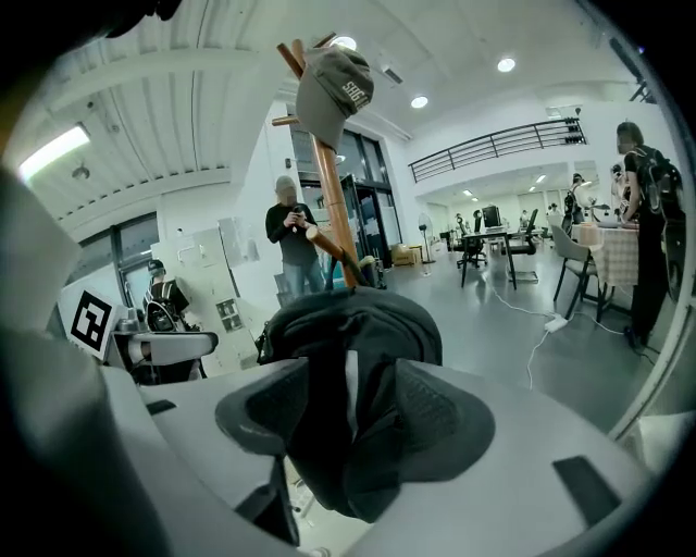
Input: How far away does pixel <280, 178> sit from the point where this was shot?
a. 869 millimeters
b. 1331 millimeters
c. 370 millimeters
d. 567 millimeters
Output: b
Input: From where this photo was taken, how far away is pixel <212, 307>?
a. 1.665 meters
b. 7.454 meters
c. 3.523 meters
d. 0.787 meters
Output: a
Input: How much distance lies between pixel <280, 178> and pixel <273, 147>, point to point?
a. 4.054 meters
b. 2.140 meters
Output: b
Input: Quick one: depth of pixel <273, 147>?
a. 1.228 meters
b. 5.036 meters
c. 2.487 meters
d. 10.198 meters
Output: c
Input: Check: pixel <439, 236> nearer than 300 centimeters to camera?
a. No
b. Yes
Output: a
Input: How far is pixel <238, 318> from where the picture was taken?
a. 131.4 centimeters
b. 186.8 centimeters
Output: b
